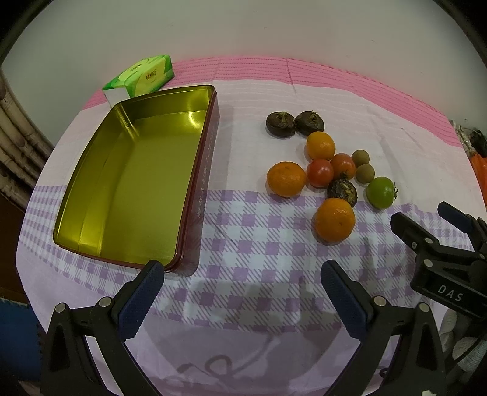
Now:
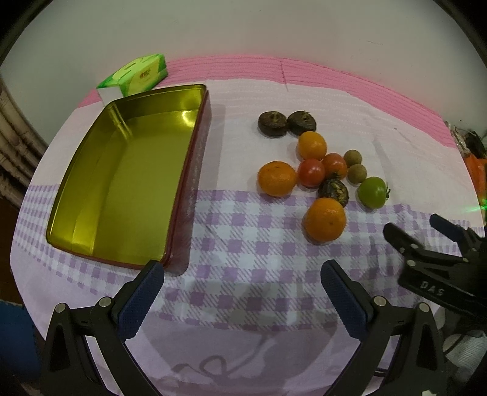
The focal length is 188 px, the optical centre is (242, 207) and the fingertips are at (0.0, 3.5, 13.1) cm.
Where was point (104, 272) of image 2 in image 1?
[112, 273]
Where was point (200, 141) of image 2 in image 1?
[209, 142]
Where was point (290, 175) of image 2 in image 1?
[300, 175]
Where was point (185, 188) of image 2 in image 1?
[195, 189]
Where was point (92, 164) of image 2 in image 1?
[99, 165]
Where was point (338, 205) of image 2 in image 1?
[347, 205]
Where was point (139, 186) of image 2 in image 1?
[148, 187]
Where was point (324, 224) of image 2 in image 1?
[333, 224]
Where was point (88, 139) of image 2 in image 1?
[95, 140]
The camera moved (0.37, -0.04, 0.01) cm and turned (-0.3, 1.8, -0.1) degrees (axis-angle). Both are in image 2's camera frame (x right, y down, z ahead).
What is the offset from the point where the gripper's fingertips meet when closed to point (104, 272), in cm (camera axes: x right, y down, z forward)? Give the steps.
Same point in image 1: (112, 273)
Lens distortion: too large to triangulate
Depth ≈ 16.0 cm
Right of the camera ≈ -15.5 cm
Down from the camera ≈ 7.3 cm
From the fingertips = (right, down, depth) − fingertips = (-15.5, 7.3, 16.0) − (0.0, 3.5, 13.1) = (-15.5, 3.8, 2.9) cm
Between the fingers? no
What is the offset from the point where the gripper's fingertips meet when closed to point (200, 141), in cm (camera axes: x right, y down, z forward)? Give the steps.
Same point in image 1: (209, 142)
Lens distortion: small
Without the rotation = (209, 142) rotated by (0.3, -1.8, 0.1) degrees = (203, 140)
Parallax in x = 203 − 200 = 3 px, too small to triangulate
Depth ≈ 19.0 cm
Right of the camera ≈ -4.5 cm
Down from the camera ≈ -7.1 cm
From the fingertips = (right, down, depth) − fingertips = (-4.5, -7.1, 19.0) − (0.0, 3.5, 13.1) = (-4.5, -10.6, 5.9) cm
Between the fingers? no
